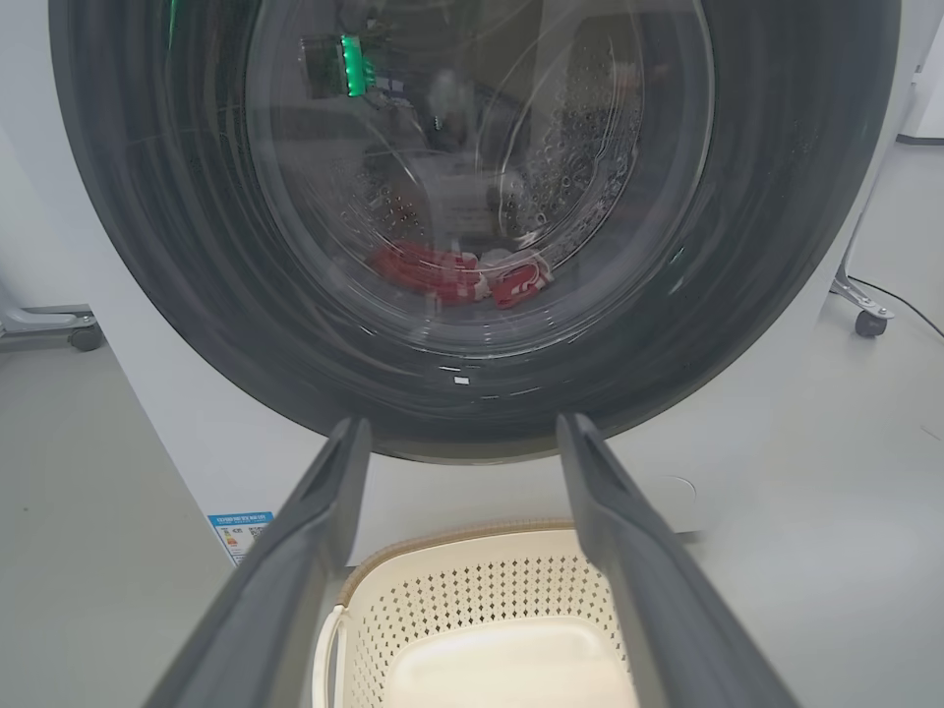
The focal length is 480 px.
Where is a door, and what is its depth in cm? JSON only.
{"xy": [150, 247], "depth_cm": 26.6}
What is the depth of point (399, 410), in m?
0.334
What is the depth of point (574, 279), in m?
0.372
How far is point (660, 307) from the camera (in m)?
0.335
